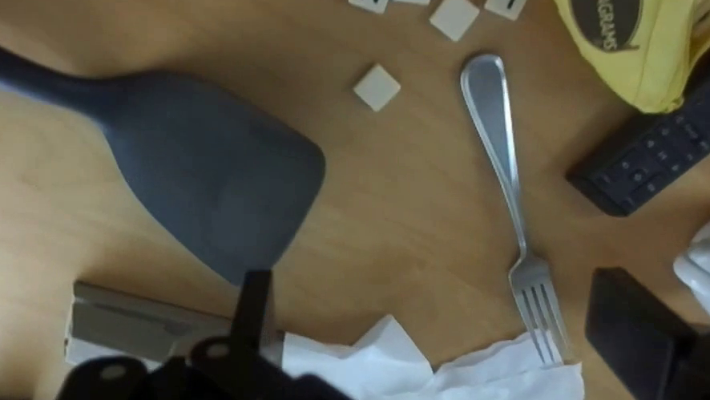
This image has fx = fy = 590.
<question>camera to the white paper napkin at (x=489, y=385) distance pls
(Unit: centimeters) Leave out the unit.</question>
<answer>43.0</answer>
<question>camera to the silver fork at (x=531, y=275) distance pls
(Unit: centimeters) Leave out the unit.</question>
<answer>38.9</answer>
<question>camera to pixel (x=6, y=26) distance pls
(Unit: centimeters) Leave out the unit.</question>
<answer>28.6</answer>
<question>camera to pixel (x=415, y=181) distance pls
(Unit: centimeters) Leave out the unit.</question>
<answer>35.1</answer>
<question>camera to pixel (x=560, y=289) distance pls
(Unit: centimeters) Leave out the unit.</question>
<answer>40.2</answer>
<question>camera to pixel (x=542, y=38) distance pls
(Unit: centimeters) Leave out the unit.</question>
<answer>31.7</answer>
